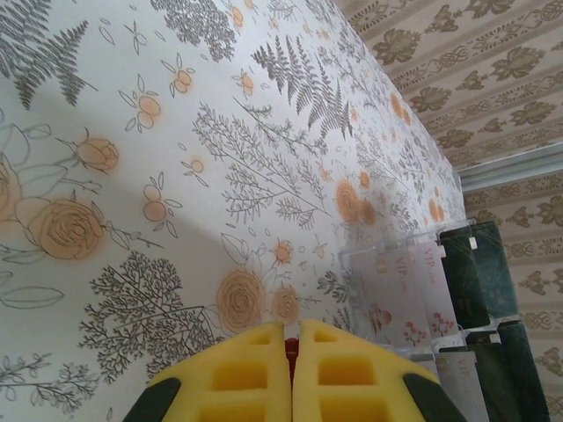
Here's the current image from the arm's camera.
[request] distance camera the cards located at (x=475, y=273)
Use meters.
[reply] The cards located at (x=475, y=273) sits about 0.312 meters away.
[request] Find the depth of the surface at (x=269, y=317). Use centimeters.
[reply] The camera is 23.1 centimeters from the surface at (x=269, y=317).
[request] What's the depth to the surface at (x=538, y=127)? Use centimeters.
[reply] It's roughly 66.0 centimeters from the lens.
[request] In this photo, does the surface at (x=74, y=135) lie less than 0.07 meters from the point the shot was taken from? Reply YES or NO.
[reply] NO.
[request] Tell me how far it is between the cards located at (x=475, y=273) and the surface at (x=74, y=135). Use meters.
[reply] I get 0.327 meters.
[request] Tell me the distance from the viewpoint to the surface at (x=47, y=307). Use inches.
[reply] I'd say 5.4 inches.
